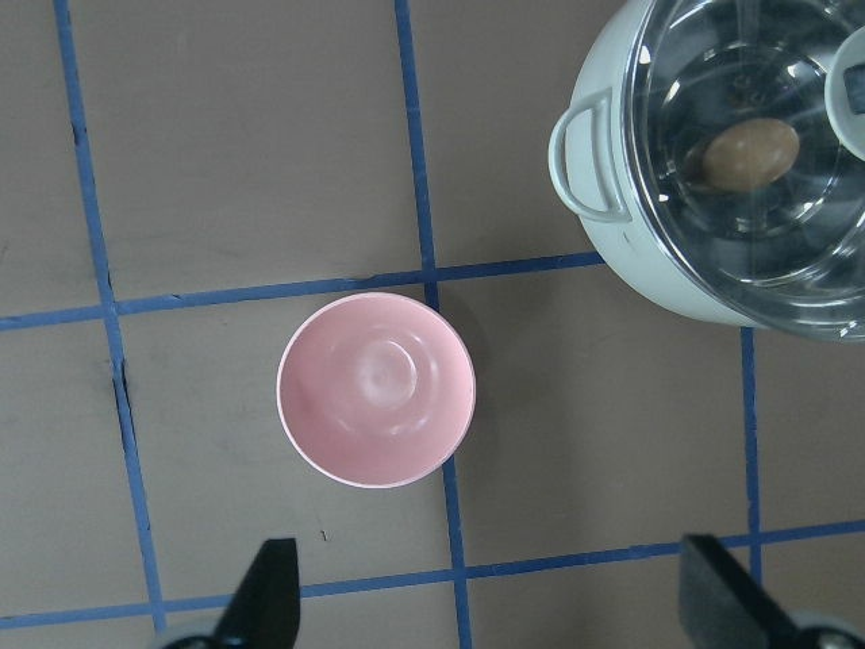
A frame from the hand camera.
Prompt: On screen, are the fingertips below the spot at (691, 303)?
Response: yes

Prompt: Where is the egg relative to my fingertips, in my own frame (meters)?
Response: 0.188 meters to the right, 0.142 meters up, 0.247 meters forward

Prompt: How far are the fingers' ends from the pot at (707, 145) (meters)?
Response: 0.350 meters

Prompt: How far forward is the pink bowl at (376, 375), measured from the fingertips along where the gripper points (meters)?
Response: 0.305 meters

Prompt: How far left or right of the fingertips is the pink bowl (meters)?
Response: 0.057 meters to the left

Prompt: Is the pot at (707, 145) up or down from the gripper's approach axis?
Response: up

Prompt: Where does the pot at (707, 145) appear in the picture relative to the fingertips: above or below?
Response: above

